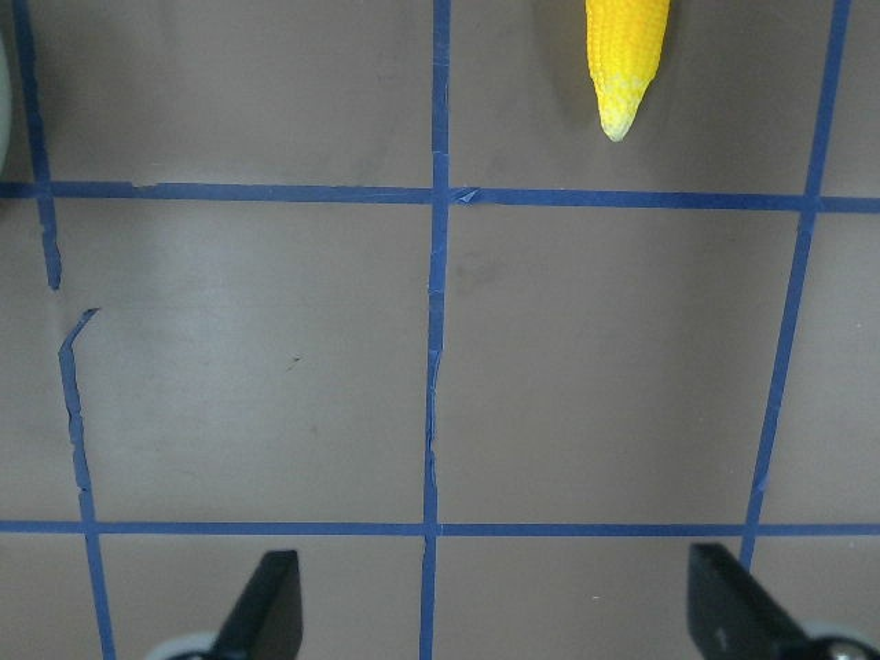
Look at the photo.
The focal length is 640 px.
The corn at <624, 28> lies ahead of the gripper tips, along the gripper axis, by 19.7 centimetres.
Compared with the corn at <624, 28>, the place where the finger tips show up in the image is lower.
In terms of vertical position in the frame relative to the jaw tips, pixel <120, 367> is further up.
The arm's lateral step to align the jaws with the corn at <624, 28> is 8.2 centimetres to the right.
